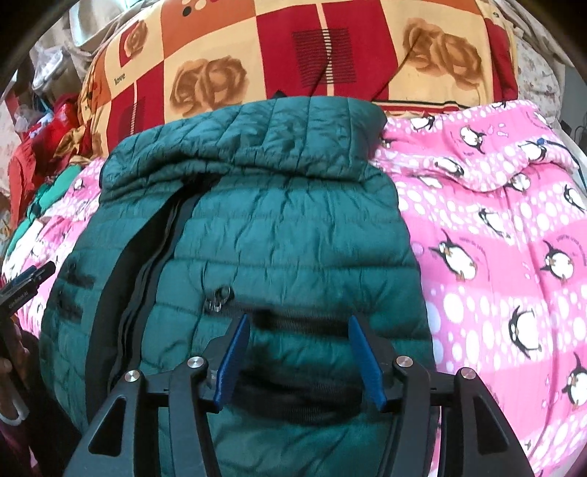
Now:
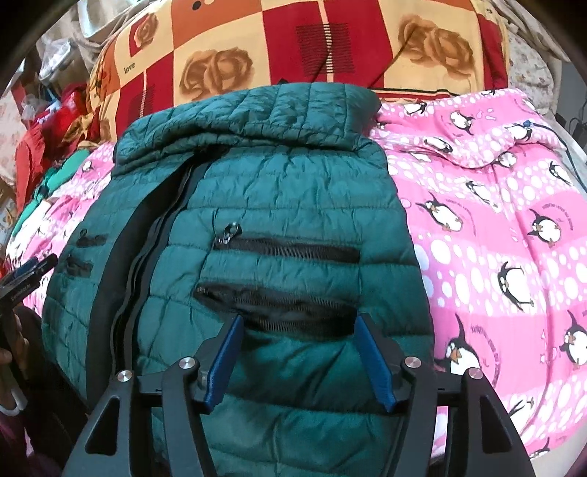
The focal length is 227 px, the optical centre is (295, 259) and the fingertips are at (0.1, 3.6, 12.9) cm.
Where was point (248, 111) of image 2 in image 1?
[240, 135]
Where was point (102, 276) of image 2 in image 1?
[93, 327]
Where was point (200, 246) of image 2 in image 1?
[190, 309]
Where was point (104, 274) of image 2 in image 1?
[94, 324]
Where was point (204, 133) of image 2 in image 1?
[192, 160]
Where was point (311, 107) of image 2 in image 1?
[311, 128]
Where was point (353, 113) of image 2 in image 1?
[357, 135]
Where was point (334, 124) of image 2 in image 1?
[337, 151]
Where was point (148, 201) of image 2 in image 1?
[134, 243]
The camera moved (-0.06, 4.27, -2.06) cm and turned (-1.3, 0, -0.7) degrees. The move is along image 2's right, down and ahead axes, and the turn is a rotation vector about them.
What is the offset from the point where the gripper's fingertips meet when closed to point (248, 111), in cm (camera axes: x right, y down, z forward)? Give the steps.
Match in image 1: (240, 135)
Lens distortion: too large to triangulate
Depth ≈ 23.4 cm
Right of the camera ≈ -5.8 cm
Down from the camera ≈ -18.4 cm
Offset = (right, down, depth) - fingertips = (-5.8, -18.4, 23.4) - (0.1, 3.6, 12.9) = (-5.9, -22.0, 10.5) cm
Would closing now pinch that exact spot? no
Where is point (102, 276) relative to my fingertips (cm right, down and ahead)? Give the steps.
Match in image 1: (93, 327)
Lens distortion: too large to triangulate
Depth ≈ 15.6 cm
Right of the camera ≈ -18.2 cm
Down from the camera ≈ 1.6 cm
Offset = (right, down, depth) - fingertips = (-18.2, 1.6, 15.6) - (0.1, 3.6, 12.9) = (-18.3, -2.0, 2.7) cm
Would closing now pinch that exact spot? no
